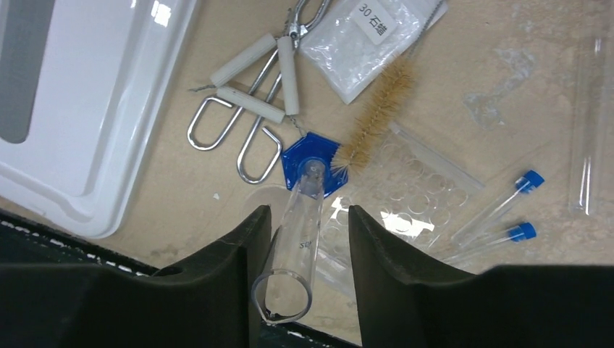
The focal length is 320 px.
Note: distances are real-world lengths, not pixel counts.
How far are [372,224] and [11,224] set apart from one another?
0.367 m

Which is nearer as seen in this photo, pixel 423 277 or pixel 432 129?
pixel 423 277

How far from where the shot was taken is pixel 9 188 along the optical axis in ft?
0.914

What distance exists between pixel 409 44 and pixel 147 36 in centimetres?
19.2

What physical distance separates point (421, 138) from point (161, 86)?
0.681 feet

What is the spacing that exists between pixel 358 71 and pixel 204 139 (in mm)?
136

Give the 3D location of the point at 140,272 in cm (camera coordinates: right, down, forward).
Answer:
(-17.1, 9.2, 30.8)

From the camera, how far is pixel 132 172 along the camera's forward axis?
269 mm

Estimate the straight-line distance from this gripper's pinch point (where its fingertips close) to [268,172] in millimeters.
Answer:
122

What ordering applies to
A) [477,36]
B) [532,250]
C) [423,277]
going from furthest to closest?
[532,250] > [477,36] > [423,277]

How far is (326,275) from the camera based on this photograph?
0.289 m

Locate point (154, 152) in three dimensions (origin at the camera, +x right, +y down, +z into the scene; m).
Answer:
(-0.137, -0.023, 0.270)

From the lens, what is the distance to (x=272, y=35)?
234mm

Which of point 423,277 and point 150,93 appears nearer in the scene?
point 423,277

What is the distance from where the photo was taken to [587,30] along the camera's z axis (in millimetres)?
214

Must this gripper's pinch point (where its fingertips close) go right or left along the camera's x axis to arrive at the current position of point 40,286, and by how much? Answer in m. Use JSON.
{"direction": "left", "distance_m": 0.027}

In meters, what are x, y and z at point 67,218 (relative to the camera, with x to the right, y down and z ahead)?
(-0.222, 0.036, 0.282)

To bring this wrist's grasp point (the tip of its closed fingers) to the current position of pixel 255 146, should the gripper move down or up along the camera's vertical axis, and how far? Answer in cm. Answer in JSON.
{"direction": "up", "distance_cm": 4.2}

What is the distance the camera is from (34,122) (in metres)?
0.258

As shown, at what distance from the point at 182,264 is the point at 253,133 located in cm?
18.6

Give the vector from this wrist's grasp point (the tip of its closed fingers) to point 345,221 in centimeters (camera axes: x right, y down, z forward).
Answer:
(3.0, 2.1, 12.2)

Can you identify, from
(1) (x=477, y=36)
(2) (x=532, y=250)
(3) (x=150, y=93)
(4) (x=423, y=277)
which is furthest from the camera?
(2) (x=532, y=250)

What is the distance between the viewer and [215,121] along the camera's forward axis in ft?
0.843

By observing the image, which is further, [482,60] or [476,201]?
[476,201]

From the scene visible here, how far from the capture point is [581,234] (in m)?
0.256

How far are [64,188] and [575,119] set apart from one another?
1.377 ft

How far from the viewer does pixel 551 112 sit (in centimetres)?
23.1
